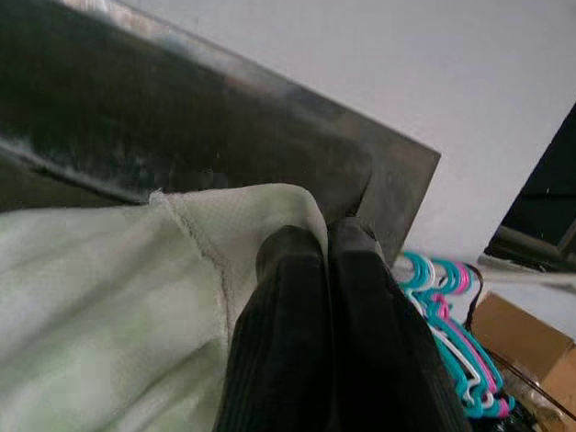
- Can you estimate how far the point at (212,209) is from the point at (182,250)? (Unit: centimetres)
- roughly 1.4cm
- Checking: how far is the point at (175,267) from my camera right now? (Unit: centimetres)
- roughly 9.6cm
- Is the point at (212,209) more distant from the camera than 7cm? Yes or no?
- yes
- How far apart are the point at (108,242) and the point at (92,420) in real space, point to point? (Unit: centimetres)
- roughly 4.1cm
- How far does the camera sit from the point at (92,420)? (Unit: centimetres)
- roughly 8.6cm
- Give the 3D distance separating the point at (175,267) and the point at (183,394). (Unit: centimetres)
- roughly 3.0cm
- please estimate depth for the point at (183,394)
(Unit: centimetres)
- roughly 8.9cm
